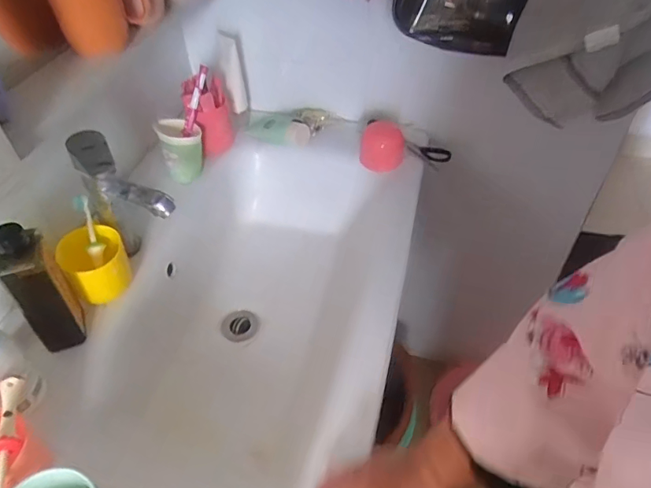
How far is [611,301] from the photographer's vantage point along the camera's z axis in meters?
0.303

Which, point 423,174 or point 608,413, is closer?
point 608,413

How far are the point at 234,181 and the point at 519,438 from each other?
66.8 centimetres

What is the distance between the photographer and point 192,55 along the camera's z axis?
96.0 centimetres

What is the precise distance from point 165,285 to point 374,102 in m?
0.628

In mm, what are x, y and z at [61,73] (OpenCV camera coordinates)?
(-349, -225, 632)

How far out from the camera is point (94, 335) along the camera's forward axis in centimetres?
61.2

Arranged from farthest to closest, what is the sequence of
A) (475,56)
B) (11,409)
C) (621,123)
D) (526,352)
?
(621,123) > (475,56) > (11,409) > (526,352)

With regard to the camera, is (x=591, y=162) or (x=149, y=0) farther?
(x=591, y=162)

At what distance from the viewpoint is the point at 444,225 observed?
3.405 feet

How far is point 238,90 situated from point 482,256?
651 mm

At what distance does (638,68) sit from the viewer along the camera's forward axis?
2.061 ft

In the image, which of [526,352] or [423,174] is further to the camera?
[423,174]

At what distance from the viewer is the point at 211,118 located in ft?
2.696

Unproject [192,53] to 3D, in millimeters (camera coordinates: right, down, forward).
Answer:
(-265, -380, 954)

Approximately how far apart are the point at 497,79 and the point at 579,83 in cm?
10.6

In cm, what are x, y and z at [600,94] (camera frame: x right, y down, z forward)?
(36.8, -20.0, 64.3)

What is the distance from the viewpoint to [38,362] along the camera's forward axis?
57.6cm

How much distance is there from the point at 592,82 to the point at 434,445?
0.508 meters

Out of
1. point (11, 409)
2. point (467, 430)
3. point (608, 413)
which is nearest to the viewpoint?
point (608, 413)

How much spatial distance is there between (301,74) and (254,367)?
600 mm

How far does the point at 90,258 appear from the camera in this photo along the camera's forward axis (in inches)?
24.83

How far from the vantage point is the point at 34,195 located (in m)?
0.612
